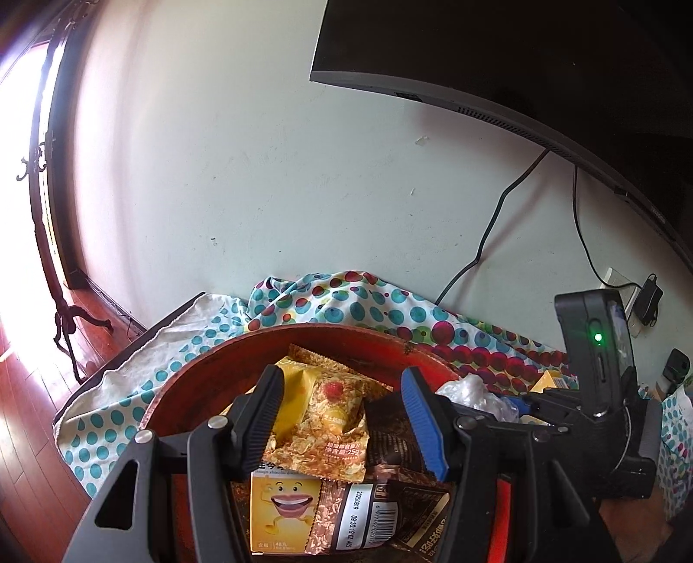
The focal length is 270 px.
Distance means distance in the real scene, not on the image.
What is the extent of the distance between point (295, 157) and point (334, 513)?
454 mm

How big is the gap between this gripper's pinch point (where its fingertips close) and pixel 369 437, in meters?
0.08

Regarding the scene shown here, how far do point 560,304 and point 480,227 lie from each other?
284 mm

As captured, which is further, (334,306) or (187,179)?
(187,179)

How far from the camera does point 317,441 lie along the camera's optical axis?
6.64 inches

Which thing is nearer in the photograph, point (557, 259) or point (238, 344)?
point (238, 344)

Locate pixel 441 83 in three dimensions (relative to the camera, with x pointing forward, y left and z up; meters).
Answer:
(0.191, -0.103, 0.221)

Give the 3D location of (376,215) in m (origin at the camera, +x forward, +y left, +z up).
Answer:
(0.389, -0.053, 0.128)

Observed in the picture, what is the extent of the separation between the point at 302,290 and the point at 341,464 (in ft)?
0.91

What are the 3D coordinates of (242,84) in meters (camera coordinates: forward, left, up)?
(0.344, 0.183, 0.395)

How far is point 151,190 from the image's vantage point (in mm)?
533

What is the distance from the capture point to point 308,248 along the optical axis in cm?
45.5

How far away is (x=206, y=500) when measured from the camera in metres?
0.04

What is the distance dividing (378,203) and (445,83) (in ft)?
0.69

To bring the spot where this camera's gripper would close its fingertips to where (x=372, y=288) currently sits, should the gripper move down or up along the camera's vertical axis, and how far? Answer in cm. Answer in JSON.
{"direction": "up", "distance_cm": 5.1}

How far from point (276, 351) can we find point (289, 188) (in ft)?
0.92

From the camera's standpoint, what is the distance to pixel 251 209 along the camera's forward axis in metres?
0.46

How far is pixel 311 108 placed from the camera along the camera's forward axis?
0.34m

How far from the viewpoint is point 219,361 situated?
0.23m

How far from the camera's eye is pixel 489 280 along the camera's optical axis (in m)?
0.37

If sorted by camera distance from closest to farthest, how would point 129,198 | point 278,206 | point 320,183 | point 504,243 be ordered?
point 504,243 < point 320,183 < point 278,206 < point 129,198

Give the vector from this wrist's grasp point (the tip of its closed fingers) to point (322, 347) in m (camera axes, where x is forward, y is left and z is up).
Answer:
(0.167, 0.022, -0.020)

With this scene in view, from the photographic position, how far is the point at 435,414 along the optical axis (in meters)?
0.08

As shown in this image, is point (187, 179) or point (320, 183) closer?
point (320, 183)

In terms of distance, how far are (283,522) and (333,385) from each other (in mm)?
111

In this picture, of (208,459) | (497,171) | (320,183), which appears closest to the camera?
(208,459)

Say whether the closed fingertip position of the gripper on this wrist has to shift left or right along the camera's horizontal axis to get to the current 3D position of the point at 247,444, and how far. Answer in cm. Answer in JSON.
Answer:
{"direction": "left", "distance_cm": 2.8}
